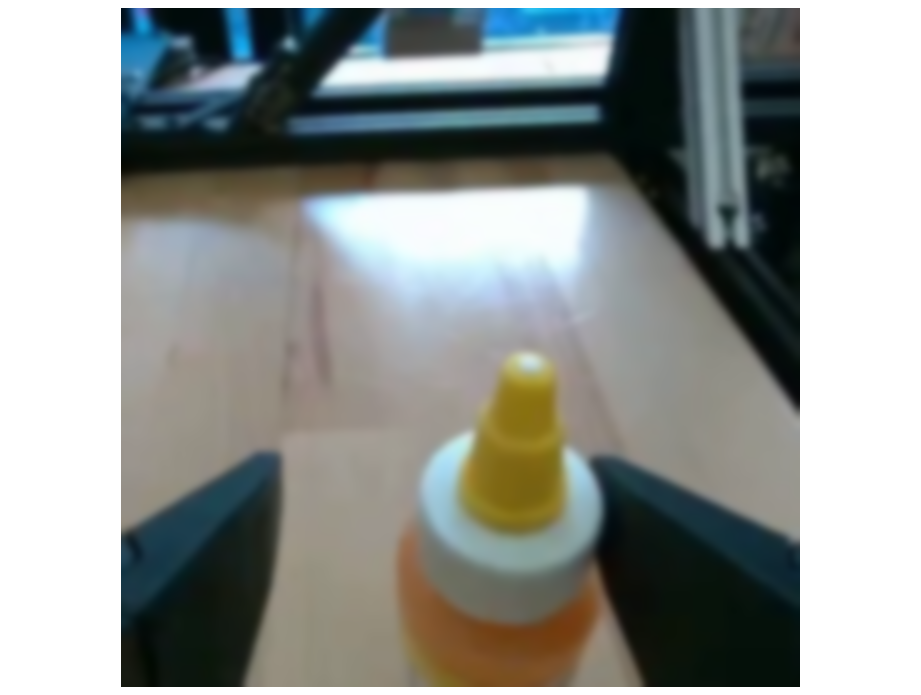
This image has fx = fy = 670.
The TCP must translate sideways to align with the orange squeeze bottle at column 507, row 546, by 9mm right.
